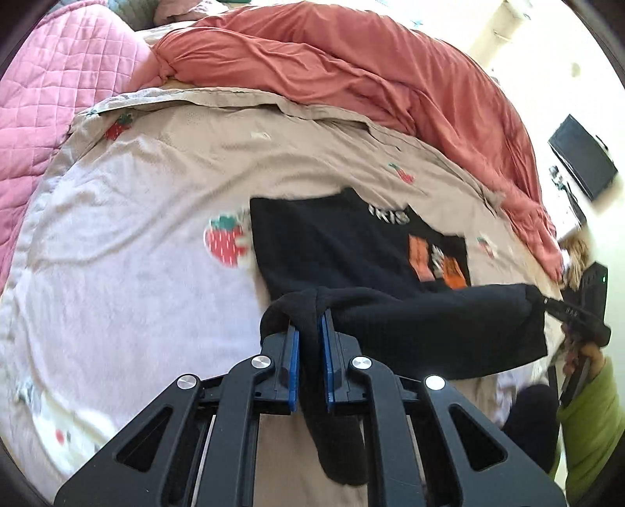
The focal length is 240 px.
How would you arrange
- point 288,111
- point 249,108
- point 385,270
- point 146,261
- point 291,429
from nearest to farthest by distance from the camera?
1. point 291,429
2. point 146,261
3. point 385,270
4. point 249,108
5. point 288,111

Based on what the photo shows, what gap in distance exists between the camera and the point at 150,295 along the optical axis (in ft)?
0.62

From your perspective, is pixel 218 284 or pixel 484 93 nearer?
pixel 218 284

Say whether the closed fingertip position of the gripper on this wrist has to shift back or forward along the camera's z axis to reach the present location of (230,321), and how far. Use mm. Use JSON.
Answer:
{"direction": "forward", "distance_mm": 79}

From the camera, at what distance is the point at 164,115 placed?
29.0 centimetres

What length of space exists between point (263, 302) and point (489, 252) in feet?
1.84

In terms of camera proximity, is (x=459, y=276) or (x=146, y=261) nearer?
(x=146, y=261)

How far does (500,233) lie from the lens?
0.60 m

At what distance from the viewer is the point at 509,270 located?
0.49m

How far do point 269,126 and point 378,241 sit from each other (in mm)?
292

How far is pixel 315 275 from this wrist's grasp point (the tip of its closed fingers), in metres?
0.12

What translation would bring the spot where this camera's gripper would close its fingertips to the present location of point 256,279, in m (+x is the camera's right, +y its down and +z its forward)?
(-0.055, -0.011, 0.117)

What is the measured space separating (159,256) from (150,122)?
0.813 feet

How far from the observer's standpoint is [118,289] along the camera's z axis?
0.18 m

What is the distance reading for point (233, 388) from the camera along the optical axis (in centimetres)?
6.3

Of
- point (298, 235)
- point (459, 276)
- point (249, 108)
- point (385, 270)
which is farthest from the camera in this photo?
point (249, 108)

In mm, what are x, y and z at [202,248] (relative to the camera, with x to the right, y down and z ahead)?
(-116, -9, 240)

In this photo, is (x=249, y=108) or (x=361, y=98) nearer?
(x=249, y=108)

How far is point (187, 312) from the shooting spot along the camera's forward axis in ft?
0.65

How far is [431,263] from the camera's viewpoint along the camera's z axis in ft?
1.14

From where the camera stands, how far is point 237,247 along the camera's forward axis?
0.850 feet

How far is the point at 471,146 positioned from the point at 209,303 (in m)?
0.93

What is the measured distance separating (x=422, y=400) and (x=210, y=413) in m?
0.07

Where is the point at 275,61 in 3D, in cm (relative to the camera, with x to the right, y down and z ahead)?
(-7.5, -43.3, 39.5)

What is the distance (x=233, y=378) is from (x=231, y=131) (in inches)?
15.59

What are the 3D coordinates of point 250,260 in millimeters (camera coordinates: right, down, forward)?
(-64, 4, 257)

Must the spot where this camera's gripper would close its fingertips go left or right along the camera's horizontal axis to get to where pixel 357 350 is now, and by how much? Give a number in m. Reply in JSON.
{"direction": "right", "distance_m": 0.019}
